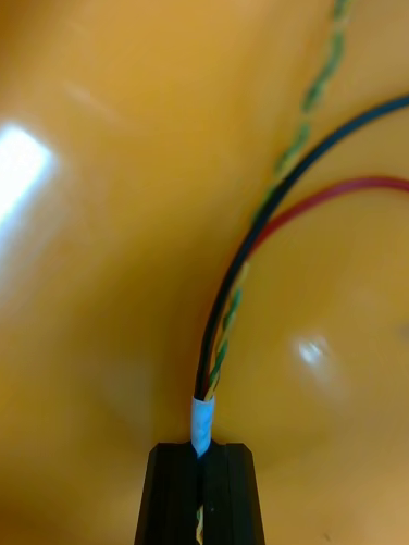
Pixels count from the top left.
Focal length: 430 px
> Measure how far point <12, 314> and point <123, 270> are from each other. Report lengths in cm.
Approximately 2.4 cm.
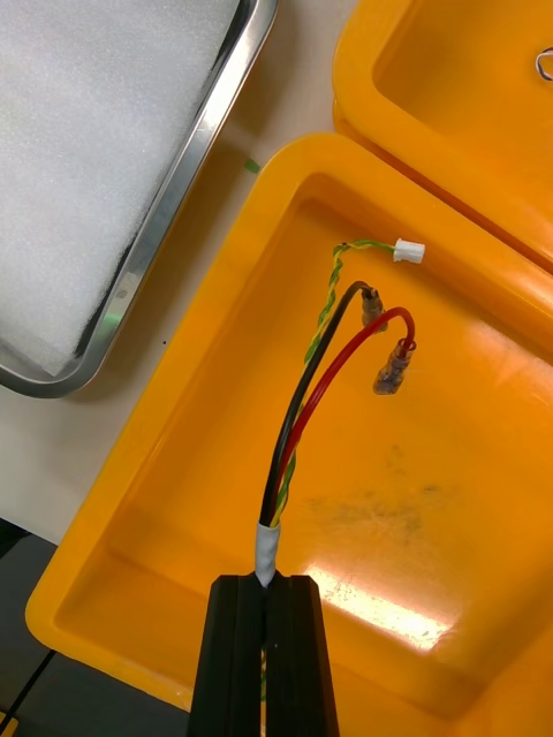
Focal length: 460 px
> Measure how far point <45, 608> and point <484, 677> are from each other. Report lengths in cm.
Approximately 31.4 cm.
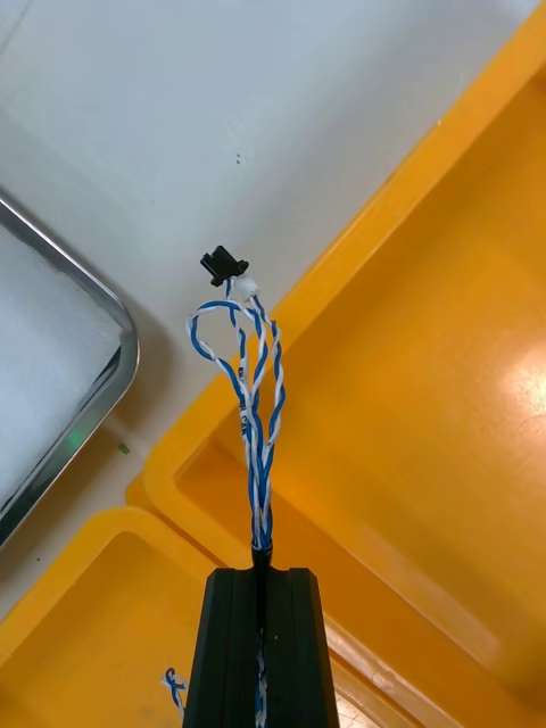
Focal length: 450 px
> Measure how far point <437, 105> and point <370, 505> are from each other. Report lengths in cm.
Approximately 23.4 cm.
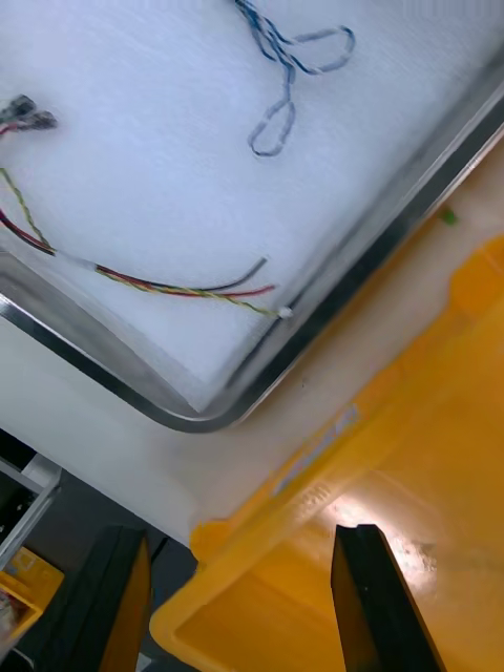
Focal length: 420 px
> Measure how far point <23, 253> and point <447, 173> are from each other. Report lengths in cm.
Approximately 21.4 cm.
